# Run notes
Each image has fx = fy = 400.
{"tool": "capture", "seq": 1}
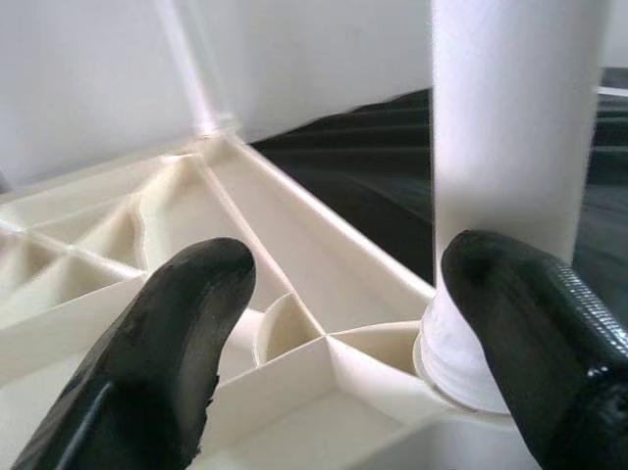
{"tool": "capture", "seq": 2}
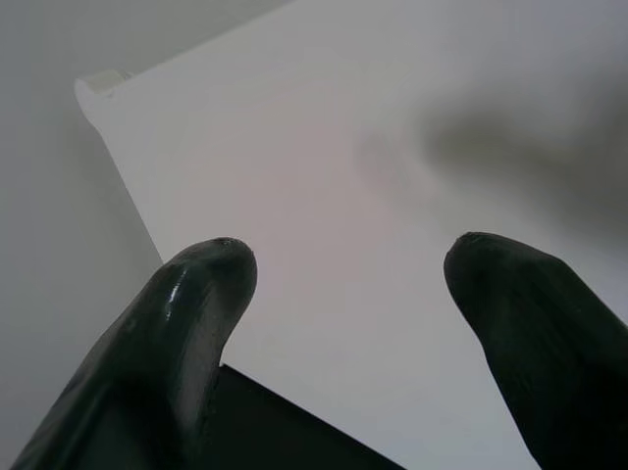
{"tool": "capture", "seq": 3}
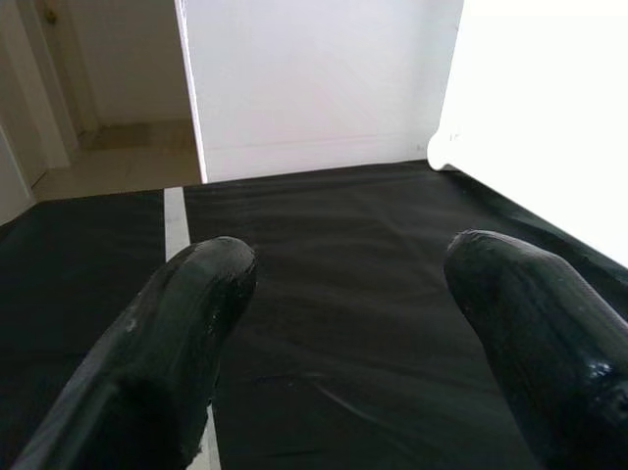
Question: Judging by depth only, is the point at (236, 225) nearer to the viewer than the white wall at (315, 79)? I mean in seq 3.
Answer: Yes

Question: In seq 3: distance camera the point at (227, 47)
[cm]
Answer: 47.3 cm

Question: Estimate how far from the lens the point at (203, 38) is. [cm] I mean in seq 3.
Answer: 46.2 cm

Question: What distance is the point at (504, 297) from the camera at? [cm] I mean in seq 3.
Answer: 7.4 cm

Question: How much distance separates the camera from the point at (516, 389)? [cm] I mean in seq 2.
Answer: 7.3 cm

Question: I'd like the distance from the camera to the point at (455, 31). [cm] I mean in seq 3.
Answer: 54.5 cm

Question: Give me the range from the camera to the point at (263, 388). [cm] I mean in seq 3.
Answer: 26.5 cm

